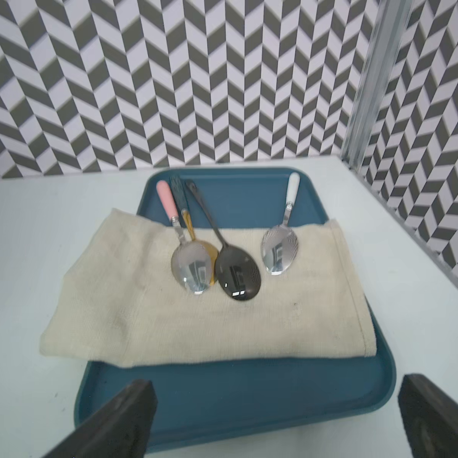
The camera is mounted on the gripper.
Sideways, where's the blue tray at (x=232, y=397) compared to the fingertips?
left by 0.020 m
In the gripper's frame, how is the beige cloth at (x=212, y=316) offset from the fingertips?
left by 0.040 m, down by 0.061 m and forward by 0.099 m
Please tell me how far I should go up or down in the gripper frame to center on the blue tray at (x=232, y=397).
down by 0.084 m
